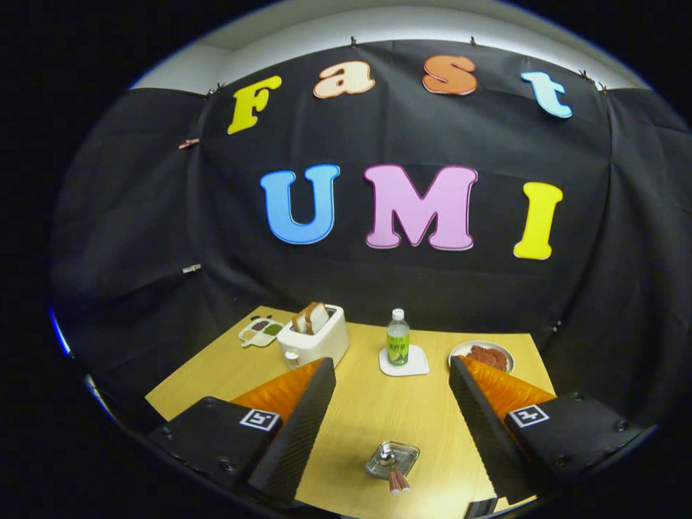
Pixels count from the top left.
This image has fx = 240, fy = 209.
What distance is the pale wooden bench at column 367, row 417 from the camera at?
44.0cm

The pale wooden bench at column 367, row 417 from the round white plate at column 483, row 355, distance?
39.5cm

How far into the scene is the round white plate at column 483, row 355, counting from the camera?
55.5cm

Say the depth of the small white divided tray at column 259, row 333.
84.2cm

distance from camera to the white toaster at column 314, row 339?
56.9cm

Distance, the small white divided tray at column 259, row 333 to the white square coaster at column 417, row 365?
60.0cm

